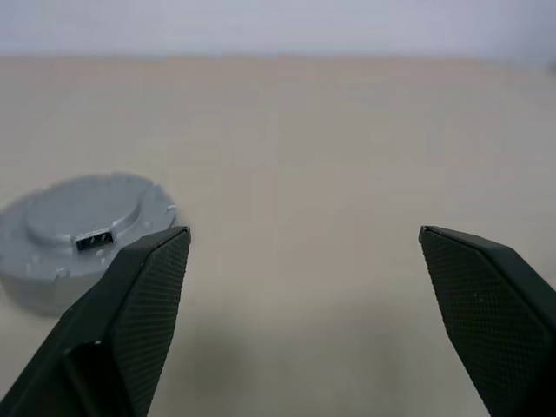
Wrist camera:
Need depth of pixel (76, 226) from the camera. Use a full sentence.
Looking through the camera, pixel (76, 226) is about 16.6 cm away.

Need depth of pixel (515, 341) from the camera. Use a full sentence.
Looking through the camera, pixel (515, 341) is about 6.3 cm away.

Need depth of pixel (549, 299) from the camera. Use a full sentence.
Looking through the camera, pixel (549, 299) is about 6.1 cm away.

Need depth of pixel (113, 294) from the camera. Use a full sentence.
Looking through the camera, pixel (113, 294) is about 6.2 cm away.

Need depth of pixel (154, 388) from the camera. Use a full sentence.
Looking through the camera, pixel (154, 388) is about 7.2 cm away.

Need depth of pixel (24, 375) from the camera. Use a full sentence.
Looking through the camera, pixel (24, 375) is about 5.4 cm away.

